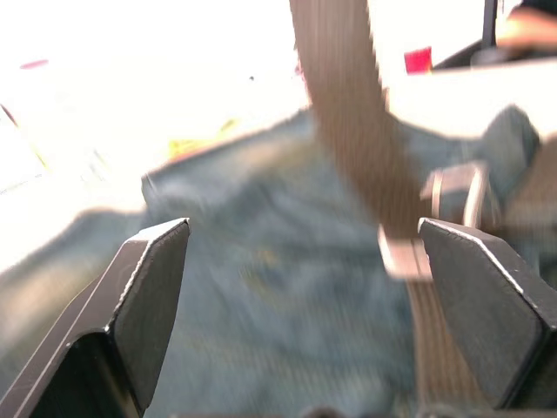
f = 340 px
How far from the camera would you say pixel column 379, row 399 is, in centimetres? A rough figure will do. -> 14 centimetres
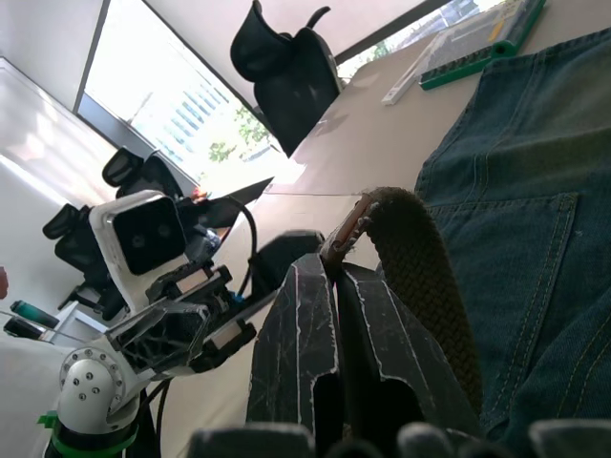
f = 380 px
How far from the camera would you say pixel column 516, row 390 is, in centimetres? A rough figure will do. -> 21 centimetres
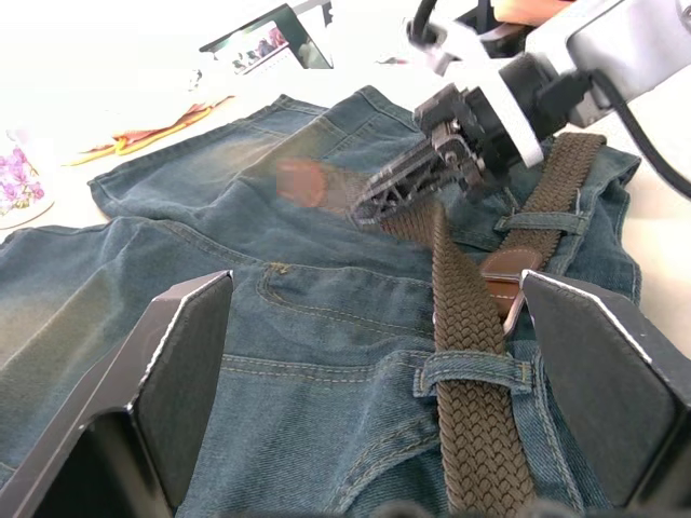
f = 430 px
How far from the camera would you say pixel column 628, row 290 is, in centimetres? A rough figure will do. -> 21 centimetres
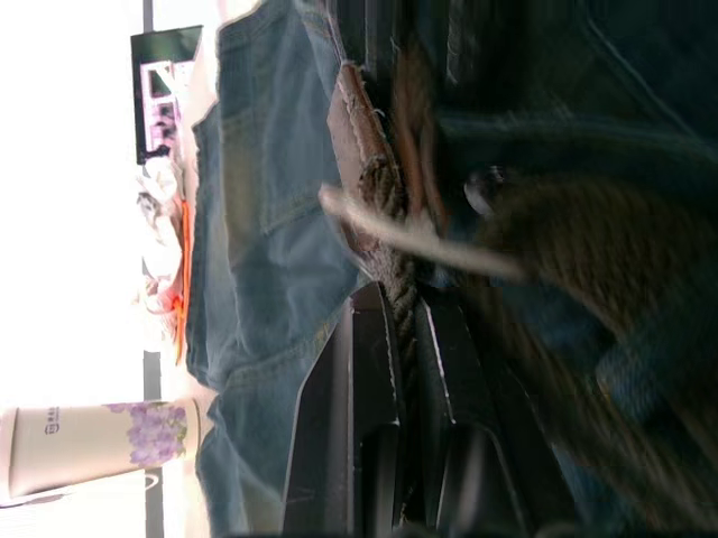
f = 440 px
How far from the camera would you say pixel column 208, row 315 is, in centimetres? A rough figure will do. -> 43 centimetres
